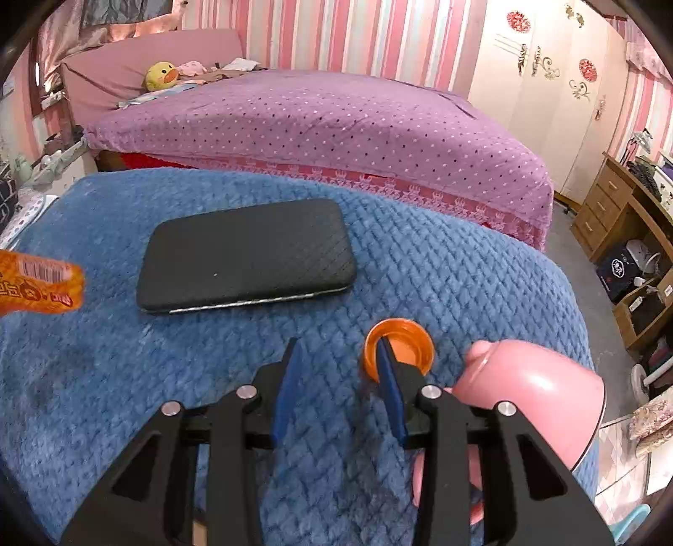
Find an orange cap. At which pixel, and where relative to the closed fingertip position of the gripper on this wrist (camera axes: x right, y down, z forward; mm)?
(408, 336), offset (40, -1, 14)

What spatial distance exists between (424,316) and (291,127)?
70.7 centimetres

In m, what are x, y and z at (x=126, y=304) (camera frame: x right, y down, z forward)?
(-0.156, 0.021, 0.144)

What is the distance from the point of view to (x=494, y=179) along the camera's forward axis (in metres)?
0.630

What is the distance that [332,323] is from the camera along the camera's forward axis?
0.511ft

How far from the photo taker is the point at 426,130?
614 mm

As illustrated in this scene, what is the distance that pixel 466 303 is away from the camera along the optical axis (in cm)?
16.6

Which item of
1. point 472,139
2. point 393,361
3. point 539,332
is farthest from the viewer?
point 472,139

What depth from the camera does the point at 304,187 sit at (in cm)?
22.5

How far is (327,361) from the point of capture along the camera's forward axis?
0.140 meters

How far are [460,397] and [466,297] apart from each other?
0.310 ft

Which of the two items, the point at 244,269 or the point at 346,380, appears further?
the point at 244,269

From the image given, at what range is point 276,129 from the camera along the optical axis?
67.1 centimetres

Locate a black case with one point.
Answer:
(248, 256)

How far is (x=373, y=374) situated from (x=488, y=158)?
738 millimetres

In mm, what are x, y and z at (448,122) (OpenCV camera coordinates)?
(346, -478, 651)

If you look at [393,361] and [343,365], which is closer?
[393,361]

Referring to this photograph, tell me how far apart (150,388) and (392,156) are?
740 mm

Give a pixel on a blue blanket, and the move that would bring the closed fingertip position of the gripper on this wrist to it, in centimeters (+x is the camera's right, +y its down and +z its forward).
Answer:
(421,269), offset (6.0, -4.1, 5.2)

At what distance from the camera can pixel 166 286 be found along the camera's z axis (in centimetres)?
14.5
